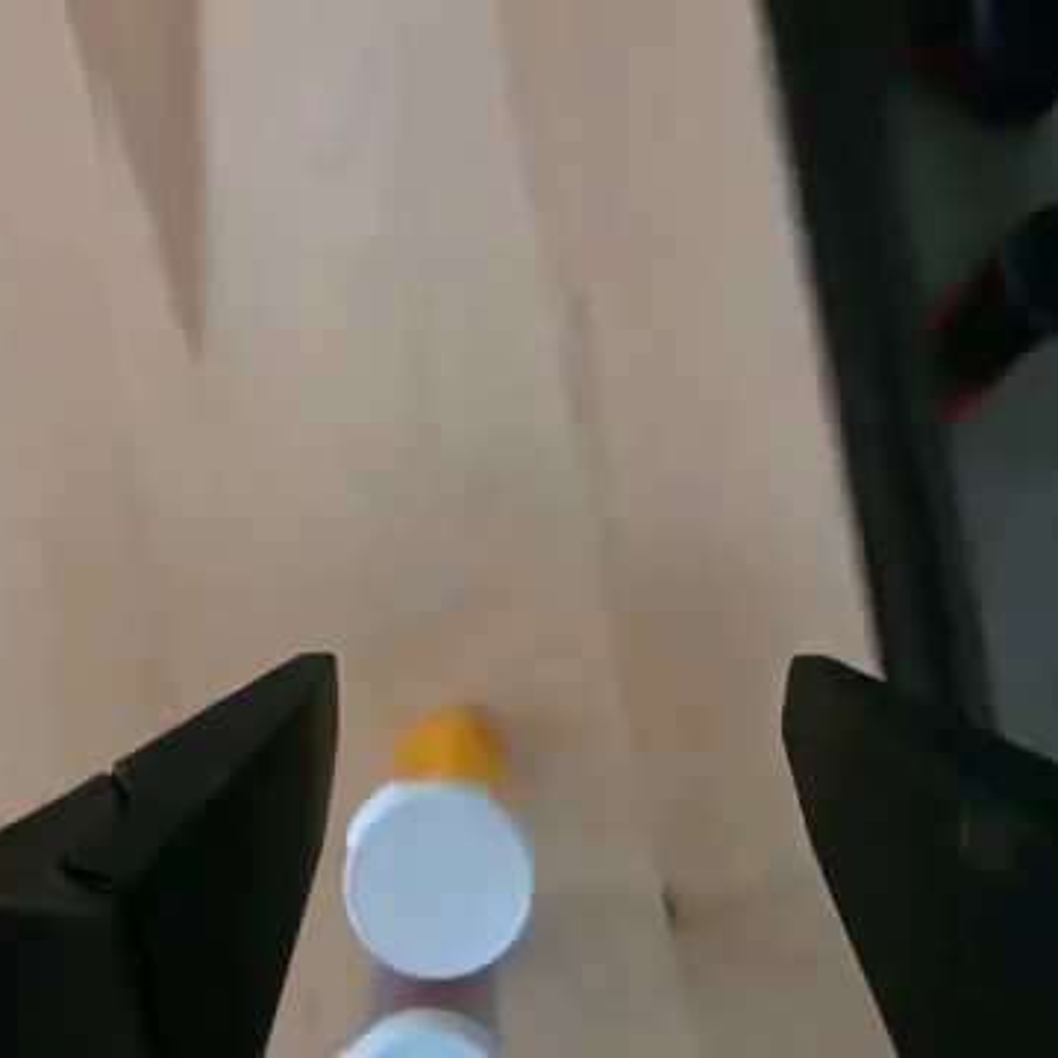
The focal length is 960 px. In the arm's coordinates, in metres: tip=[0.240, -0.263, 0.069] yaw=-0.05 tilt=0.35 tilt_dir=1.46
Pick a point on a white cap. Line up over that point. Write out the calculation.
White cap: at (439, 862)
Spot straight below the gripper: (534, 629)
Offset right in the image ~ -0.017 m
Offset up in the image ~ -0.027 m
Image right, in the arm's axes = (cos(yaw), sin(yaw)) = (cos(-0.05), sin(-0.05)) = (0.999, -0.050)
Image up, in the arm's axes = (-sin(yaw), cos(yaw)) = (0.050, 0.999)
Move = offset right * image right + offset up * image up = -0.017 * (0.999, -0.050) + (-0.027) * (0.050, 0.999) = (-0.018, -0.026) m
New position = tip + move = (0.240, -0.263) + (-0.018, -0.026) = (0.222, -0.289) m
Distance to move = sqrt((-0.018)**2 + (-0.026)**2) = 0.032 m
Lined up to begin with (within 0.02 m)? 0.032 >= 0.02, so no
